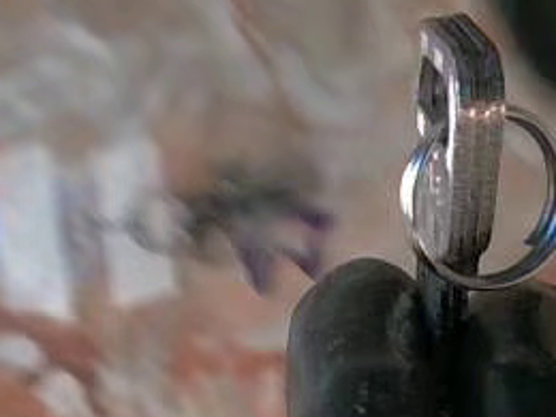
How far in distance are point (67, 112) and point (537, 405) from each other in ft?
1.498

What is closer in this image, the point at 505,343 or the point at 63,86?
the point at 505,343

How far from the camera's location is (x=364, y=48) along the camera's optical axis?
0.518 metres

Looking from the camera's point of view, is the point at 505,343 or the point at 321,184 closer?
the point at 505,343

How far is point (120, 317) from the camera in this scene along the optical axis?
0.488 meters

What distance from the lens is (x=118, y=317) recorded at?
19.20 inches

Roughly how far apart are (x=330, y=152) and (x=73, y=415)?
205mm

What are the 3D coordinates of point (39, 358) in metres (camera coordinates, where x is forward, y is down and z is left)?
(0.482, 0.082, 0.128)

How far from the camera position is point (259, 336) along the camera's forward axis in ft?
1.620

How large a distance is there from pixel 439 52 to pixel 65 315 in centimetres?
42.9

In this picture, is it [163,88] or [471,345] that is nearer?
[471,345]

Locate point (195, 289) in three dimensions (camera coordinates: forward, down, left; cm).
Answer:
(49.2, 4.7, 4.5)

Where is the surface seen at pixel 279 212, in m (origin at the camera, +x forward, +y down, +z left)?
(0.502, 0.004, -0.002)

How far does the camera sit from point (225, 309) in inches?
19.41

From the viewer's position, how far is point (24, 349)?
1.583 feet

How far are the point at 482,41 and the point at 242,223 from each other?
1.373 feet

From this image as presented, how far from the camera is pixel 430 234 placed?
85 millimetres

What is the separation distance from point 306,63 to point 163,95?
84 mm

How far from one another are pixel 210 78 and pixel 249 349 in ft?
0.511

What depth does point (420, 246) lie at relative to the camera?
8.7cm

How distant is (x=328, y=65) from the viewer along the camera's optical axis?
1.689ft
